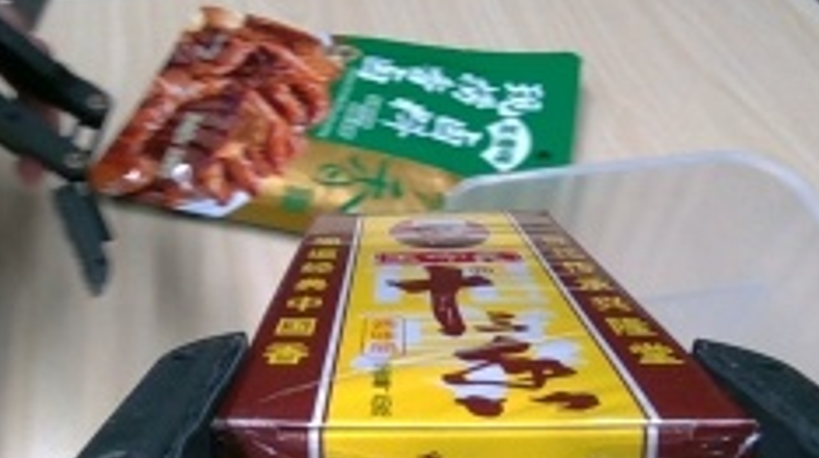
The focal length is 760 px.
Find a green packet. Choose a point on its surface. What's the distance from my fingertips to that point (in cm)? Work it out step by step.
Where the fingertips would meet: at (451, 376), depth ≈ 11.2 cm
Green packet: at (292, 124), depth ≈ 39.0 cm
Ahead = object depth − fingertip depth = 39.0 − 11.2 = 27.8 cm
Right of the fingertips ≈ -6.0 cm
Down from the fingertips ≈ -11.3 cm
Straight-line distance = √(ahead² + right² + down²) = √(27.8² + (-6.0)² + (-11.3)²) = 30.6 cm
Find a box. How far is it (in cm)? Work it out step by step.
Pixel: (488, 445)
Edge pixels: (225, 403), (733, 403)
Size in pixels = 733 − 225 = 508 px
Actual size ≈ 5.5 cm
Distance from the camera = focal length × actual size / size in pixels = 760 × 5.5 / 508 = 8.2 cm
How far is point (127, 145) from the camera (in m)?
0.383
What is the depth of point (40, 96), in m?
0.267
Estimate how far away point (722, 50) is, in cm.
47.6
